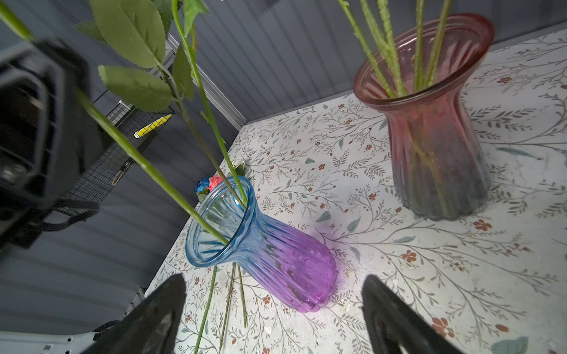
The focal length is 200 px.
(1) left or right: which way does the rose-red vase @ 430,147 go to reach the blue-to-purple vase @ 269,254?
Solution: left
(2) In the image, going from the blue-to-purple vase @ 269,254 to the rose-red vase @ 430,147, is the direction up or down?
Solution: up
